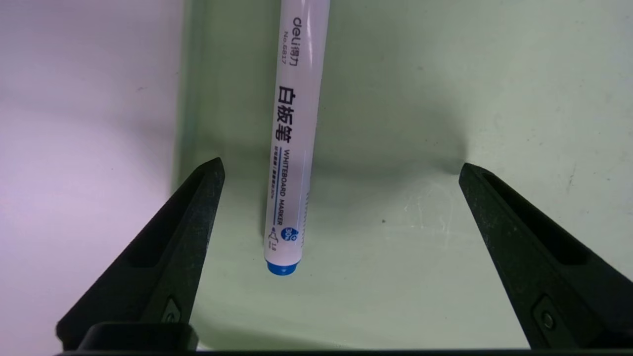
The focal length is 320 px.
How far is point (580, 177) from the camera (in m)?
0.133
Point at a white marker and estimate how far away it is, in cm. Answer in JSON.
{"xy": [304, 14], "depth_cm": 9.6}
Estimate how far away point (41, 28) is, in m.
0.114
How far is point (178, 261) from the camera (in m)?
0.081
